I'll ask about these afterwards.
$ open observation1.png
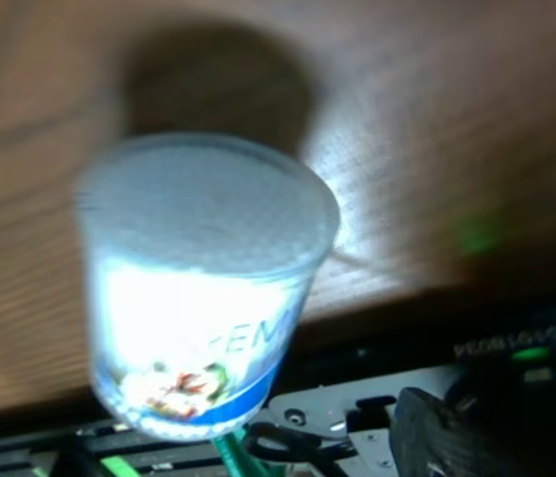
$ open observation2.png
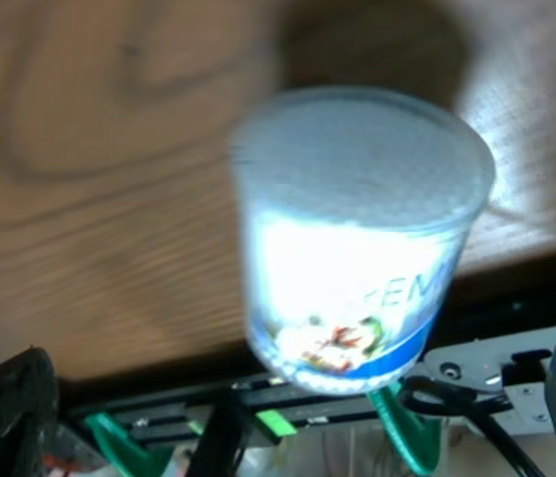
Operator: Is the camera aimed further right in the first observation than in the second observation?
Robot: Yes.
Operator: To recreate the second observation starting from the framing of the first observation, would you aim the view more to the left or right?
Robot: Left.
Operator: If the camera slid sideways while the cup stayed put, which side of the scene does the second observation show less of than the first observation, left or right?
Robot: Right.
